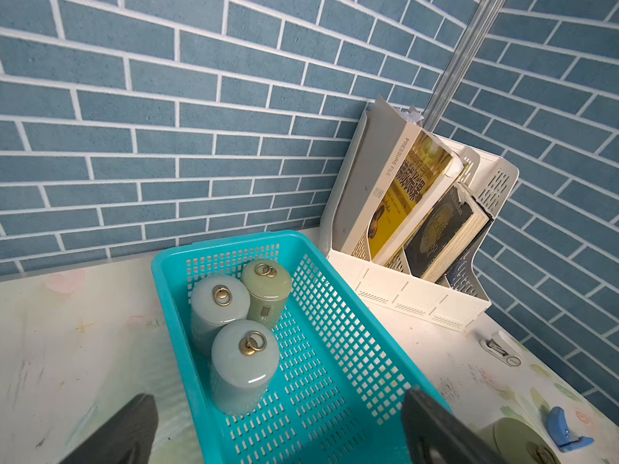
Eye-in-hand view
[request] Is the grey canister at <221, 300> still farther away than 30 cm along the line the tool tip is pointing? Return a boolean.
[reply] false
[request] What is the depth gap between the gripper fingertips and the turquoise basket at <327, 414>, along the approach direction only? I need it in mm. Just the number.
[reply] 164
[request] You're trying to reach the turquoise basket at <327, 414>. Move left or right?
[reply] right
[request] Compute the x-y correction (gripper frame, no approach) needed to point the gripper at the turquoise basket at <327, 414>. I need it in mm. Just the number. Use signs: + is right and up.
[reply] 68, -271
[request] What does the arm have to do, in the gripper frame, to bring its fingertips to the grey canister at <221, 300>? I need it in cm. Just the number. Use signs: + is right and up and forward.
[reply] -7.5, -12.3, 21.4
